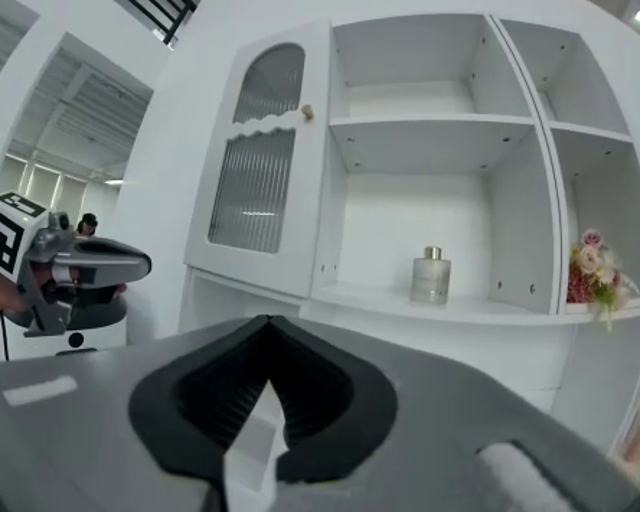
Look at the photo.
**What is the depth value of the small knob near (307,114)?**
34.4 cm.

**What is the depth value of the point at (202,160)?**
71.8 cm.

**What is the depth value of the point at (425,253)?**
38.6 cm.

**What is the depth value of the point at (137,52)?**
73.7 cm.

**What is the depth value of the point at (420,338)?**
51.7 cm.

